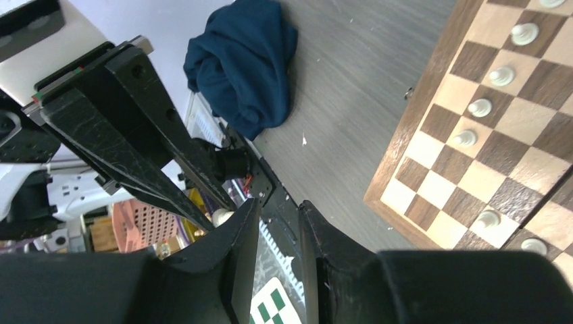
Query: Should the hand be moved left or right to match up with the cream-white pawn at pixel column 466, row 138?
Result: right
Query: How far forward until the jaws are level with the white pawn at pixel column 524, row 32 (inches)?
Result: 5.5
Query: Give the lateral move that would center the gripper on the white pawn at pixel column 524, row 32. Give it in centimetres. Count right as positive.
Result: 19.0
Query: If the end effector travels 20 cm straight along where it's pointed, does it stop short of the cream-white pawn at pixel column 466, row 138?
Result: no
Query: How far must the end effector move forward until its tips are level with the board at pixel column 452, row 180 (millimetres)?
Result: 90
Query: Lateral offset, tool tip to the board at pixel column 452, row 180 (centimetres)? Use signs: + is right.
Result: 17.0
